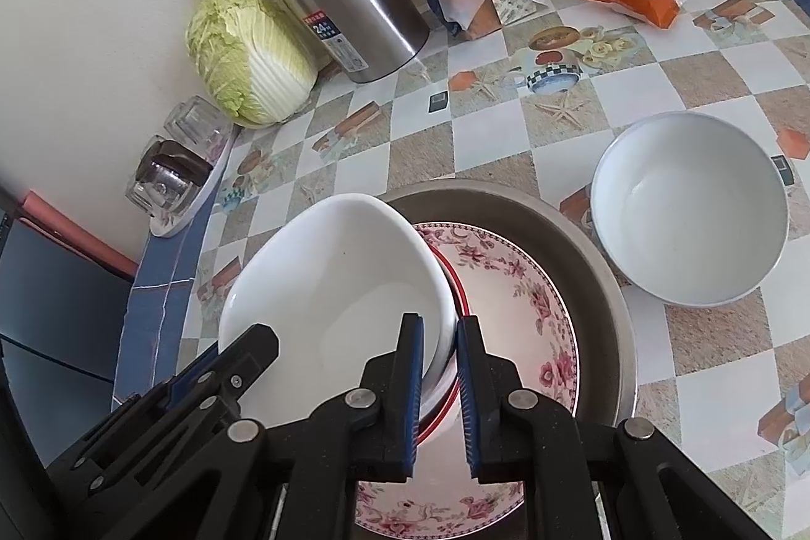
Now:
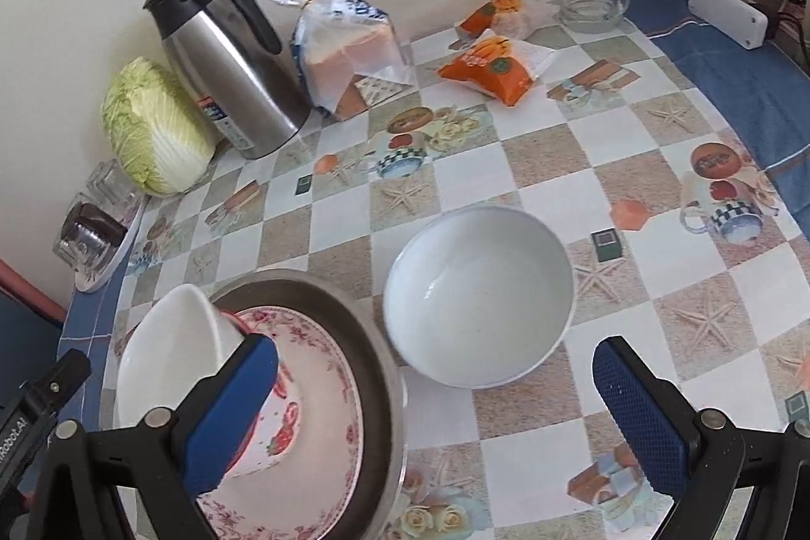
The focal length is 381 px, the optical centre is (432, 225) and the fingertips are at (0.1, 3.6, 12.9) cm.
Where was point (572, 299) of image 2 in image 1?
[786, 210]
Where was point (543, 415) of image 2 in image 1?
[738, 346]
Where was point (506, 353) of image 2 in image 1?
[719, 270]
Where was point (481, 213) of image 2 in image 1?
[678, 120]
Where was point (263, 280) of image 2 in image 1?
[425, 191]
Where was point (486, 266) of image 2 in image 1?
[691, 175]
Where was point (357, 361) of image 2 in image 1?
[560, 282]
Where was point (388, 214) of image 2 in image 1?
[550, 129]
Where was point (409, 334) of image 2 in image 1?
[615, 245]
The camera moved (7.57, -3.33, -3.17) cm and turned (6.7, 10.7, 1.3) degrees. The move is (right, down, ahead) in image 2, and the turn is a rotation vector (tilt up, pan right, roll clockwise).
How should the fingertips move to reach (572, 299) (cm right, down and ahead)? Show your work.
Match in image 1: (786, 210)
Lens distortion: too large to triangulate
Depth by eye ≈ 19.0 cm
Right of the camera ≈ 7.4 cm
Down from the camera ≈ 3.9 cm
From the fingertips = (right, down, depth) − fingertips = (7.4, 3.9, 19.0) − (0.1, 3.6, 12.9) = (7.3, 0.3, 6.1) cm
Between the fingers? no
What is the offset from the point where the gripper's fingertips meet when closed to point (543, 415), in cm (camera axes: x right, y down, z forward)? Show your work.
Match in image 1: (738, 346)
Lens distortion: too large to triangulate
Depth by eye ≈ 20.8 cm
Right of the camera ≈ 6.9 cm
Down from the camera ≈ 11.8 cm
From the fingertips = (right, down, depth) − fingertips = (6.9, 11.8, 20.8) − (0.1, 3.6, 12.9) = (6.8, 8.2, 7.9) cm
Between the fingers? no
